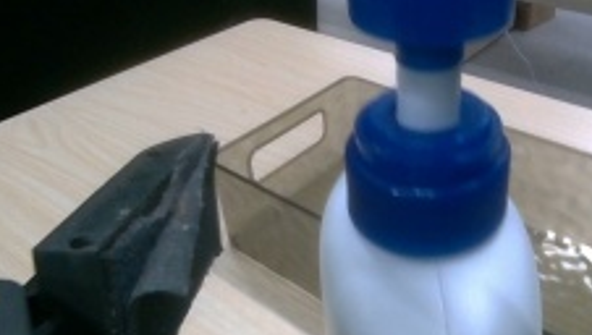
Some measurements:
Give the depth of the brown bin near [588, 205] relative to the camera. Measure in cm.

37.4

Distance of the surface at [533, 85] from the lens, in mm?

1860

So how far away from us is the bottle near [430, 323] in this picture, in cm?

10.9

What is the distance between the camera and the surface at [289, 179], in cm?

46.7

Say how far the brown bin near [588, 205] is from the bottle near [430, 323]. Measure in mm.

318

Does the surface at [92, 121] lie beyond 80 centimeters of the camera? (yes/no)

No

